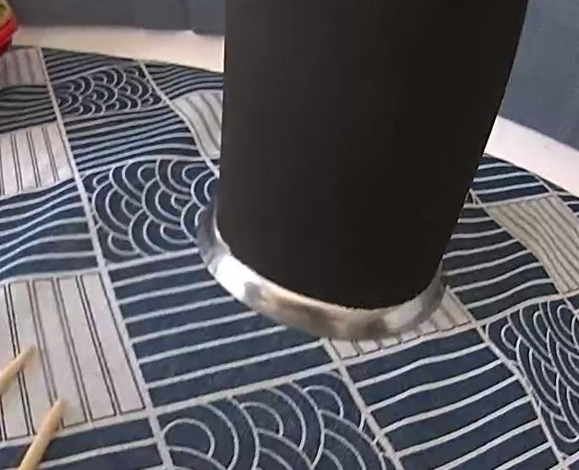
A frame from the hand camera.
The z-distance from the camera to the point at (486,286) is 0.25 metres.
Looking through the camera, the point at (425,363) is about 0.20 metres away.
The camera's distance to the point at (351,444) comes out to 0.17 metres.
The distance from the camera to the point at (343,385) is 0.19 metres.
The distance between the lens and the point at (33,407) is 0.16 metres.
From the lens, the point at (9,377) is about 0.16 metres away.
The scene depth at the point at (319,112) is 0.16 metres.
